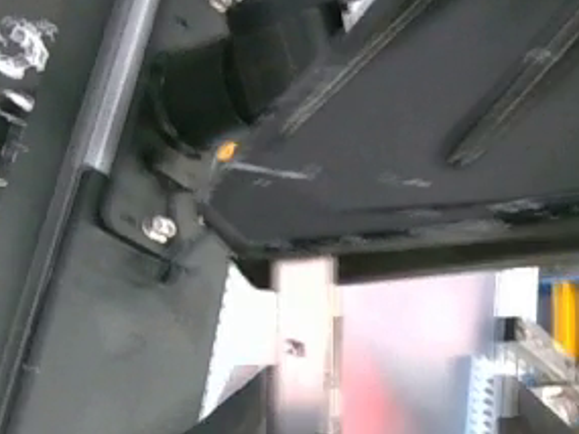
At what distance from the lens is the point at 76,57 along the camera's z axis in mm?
473

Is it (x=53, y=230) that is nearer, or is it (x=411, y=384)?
(x=53, y=230)

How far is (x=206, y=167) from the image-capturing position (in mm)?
510

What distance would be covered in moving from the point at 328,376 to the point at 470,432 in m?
0.683

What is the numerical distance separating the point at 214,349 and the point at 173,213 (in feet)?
0.293

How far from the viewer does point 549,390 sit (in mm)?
887

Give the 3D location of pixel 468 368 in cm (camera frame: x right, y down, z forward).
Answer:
(17.7, 15.0, 76.5)

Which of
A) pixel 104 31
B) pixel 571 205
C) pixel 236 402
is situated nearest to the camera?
pixel 571 205

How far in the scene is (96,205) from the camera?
0.458 meters

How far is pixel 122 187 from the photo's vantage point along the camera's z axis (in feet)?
1.534

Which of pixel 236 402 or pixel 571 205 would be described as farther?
pixel 236 402

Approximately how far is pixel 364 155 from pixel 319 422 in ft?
0.129

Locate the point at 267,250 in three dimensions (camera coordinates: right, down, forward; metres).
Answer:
(-0.003, 0.005, 0.119)

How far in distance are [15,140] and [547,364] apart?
636 millimetres

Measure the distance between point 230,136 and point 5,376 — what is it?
0.180 m

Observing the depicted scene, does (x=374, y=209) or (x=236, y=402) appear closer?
(x=374, y=209)

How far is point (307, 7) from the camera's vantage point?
407mm

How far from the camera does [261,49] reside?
0.417 m

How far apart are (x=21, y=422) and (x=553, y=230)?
0.352 m

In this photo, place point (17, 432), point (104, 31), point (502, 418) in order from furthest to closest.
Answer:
point (502, 418) → point (104, 31) → point (17, 432)

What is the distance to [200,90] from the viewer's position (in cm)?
46.9

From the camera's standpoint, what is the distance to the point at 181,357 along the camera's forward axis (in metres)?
0.484

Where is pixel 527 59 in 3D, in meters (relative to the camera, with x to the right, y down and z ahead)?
(0.034, -0.023, 0.113)
